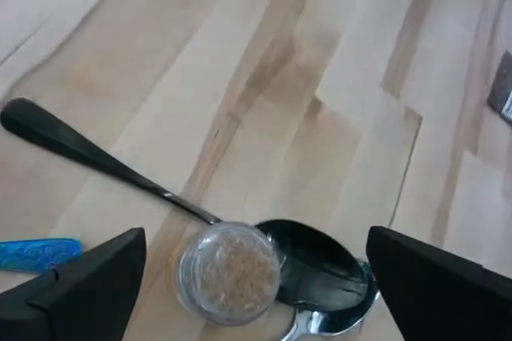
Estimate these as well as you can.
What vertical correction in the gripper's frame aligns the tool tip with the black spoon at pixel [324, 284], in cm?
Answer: Down: 5.2 cm.
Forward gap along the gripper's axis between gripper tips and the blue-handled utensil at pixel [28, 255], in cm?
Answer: 2.9 cm.
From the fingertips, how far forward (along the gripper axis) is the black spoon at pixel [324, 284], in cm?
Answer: 4.5 cm.
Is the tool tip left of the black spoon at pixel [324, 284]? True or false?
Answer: True.
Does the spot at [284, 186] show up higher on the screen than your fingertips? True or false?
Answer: True.
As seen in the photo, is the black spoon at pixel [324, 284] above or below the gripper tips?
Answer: Below.
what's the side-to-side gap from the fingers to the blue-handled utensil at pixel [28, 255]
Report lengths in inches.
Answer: Left: 3.9 in.
